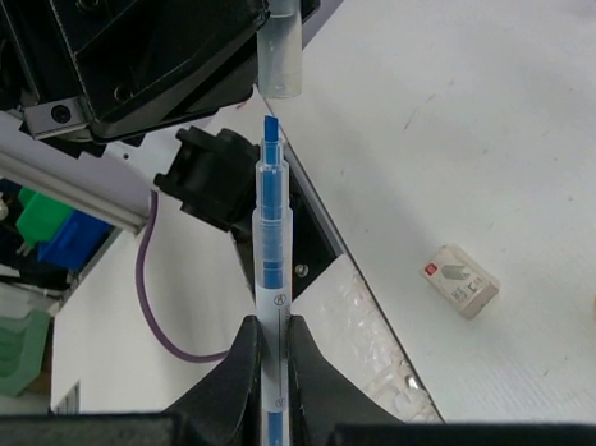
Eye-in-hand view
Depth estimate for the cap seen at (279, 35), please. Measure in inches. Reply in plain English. Roughly 4.3in.
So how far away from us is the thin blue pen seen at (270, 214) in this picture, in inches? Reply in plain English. Approximately 4.8in.
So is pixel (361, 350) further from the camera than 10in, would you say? yes
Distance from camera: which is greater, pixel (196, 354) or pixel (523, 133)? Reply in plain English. It would be pixel (196, 354).
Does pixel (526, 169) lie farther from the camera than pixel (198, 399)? yes
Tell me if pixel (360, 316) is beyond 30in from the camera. no
